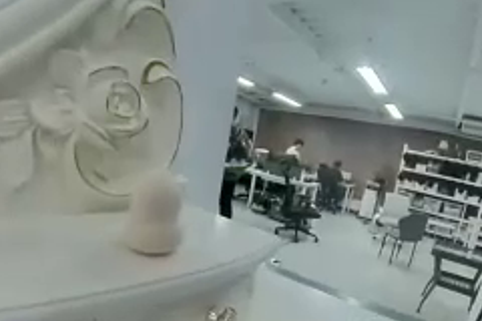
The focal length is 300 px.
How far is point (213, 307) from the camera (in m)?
0.230
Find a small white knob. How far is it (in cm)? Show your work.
Location: (153, 213)
Edge pixels: (128, 212), (179, 214)
Apparent size = sqrt((179 - 128)**2 + (214 - 212)**2) = 51 px
True size ~ 3.5 cm
Depth = focal length * true size / apparent size = 300 * 3.5 / 51 = 20.6 cm
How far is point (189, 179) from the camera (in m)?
0.354
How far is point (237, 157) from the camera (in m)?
3.258
